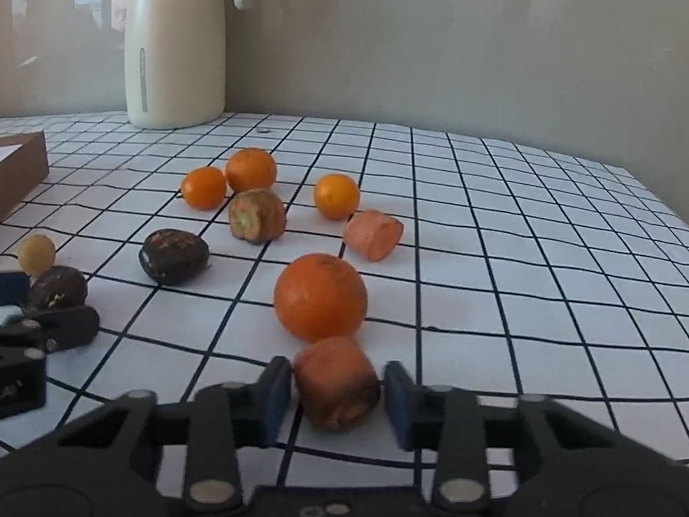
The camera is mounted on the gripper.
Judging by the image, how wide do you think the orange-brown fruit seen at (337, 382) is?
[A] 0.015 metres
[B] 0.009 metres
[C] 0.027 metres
C
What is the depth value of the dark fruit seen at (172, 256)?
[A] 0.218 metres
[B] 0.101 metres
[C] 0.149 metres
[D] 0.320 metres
A
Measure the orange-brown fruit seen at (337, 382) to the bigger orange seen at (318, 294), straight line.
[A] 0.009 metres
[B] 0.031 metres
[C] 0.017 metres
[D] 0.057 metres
D
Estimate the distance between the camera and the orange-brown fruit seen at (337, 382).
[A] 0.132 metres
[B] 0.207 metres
A
